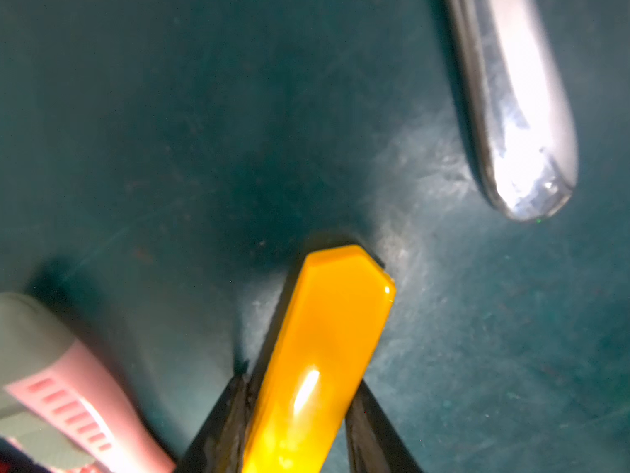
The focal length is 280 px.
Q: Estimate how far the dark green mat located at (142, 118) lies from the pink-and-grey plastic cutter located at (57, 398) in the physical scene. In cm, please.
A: ~7.8 cm
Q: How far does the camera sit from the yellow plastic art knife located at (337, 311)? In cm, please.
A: ~7.4 cm
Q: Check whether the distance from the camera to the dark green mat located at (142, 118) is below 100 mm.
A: yes
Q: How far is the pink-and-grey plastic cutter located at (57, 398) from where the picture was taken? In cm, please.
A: ~7.3 cm
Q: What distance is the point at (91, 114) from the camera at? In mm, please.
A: ~56 mm
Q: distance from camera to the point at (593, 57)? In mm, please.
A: ~64 mm
